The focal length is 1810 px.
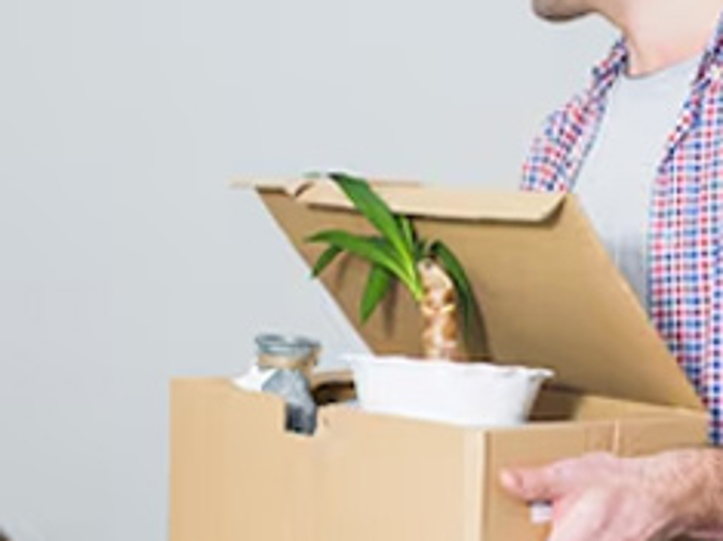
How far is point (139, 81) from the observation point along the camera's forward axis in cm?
369

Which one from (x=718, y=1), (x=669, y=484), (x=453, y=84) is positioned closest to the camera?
(x=669, y=484)

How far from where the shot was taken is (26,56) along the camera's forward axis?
3.72 meters

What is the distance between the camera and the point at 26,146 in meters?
3.72

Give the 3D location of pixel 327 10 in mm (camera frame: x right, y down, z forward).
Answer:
(-70, -516, 3644)

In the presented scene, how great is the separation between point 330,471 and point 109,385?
2546mm

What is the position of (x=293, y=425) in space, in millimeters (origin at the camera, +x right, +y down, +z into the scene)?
(-48, 111, 1285)

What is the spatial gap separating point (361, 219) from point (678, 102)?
0.25 meters

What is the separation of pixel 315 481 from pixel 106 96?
2.56 meters

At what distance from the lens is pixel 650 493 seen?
3.69 feet

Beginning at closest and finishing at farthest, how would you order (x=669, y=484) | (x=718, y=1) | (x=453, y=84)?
1. (x=669, y=484)
2. (x=718, y=1)
3. (x=453, y=84)

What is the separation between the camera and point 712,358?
4.21ft

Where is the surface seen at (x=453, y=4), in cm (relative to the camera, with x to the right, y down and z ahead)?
(18, -52, 362)

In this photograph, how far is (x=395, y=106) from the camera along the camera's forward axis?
3.63m

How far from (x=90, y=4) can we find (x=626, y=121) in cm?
244

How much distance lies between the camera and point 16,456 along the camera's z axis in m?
3.75

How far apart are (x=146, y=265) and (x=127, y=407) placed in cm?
30

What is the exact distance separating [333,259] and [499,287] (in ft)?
0.55

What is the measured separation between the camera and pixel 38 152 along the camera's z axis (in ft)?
12.2

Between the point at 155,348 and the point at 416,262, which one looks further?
the point at 155,348

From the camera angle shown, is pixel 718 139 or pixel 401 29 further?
pixel 401 29

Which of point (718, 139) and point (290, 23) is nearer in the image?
point (718, 139)

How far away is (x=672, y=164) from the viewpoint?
51.5 inches
